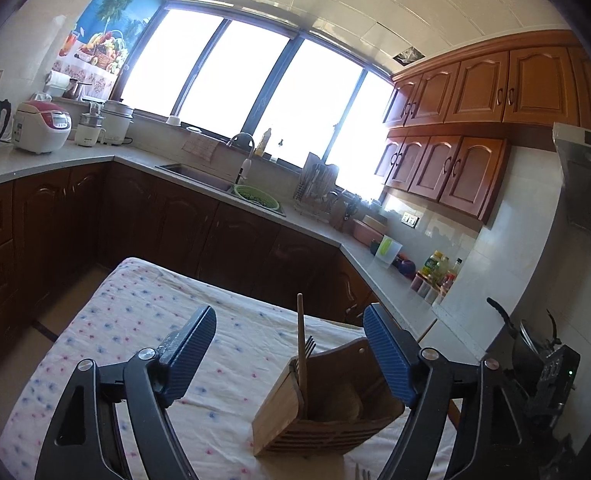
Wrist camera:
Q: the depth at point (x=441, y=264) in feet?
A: About 3.8 feet from the camera.
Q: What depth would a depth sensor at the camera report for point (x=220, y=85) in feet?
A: I'd say 5.2 feet.
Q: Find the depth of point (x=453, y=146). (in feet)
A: 3.3 feet from the camera.
